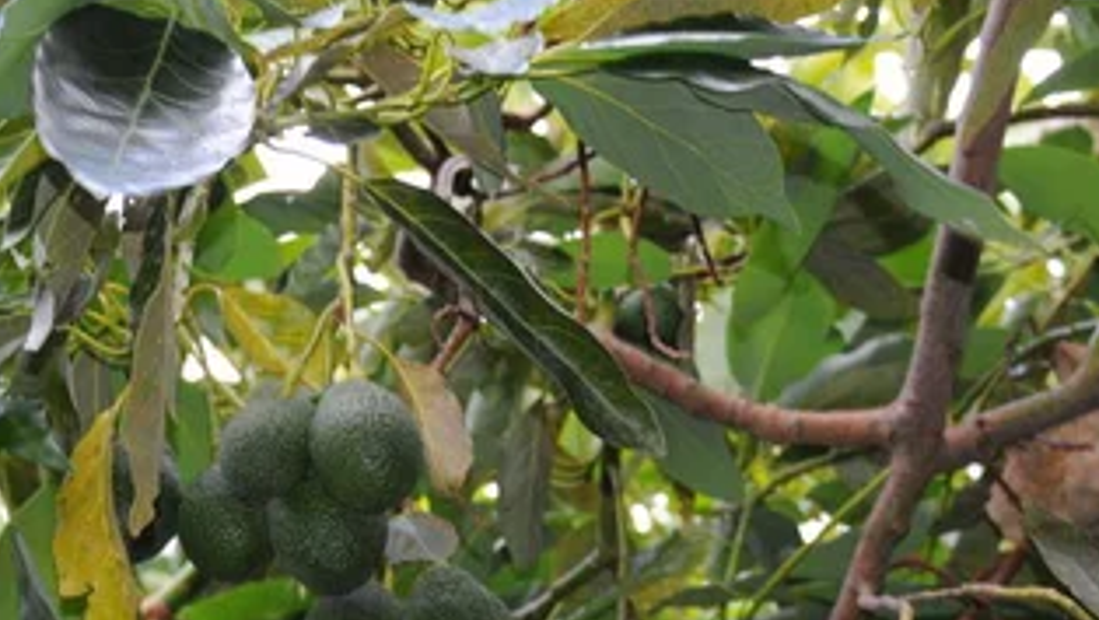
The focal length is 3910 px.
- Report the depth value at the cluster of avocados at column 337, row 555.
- 218.3 cm.
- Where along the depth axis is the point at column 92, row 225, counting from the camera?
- 213.8 cm.
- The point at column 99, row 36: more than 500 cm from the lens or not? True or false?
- False.
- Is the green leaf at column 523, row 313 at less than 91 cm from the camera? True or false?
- False.
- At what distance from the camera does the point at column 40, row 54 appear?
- 198.2 cm.
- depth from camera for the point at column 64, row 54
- 198.0 cm.
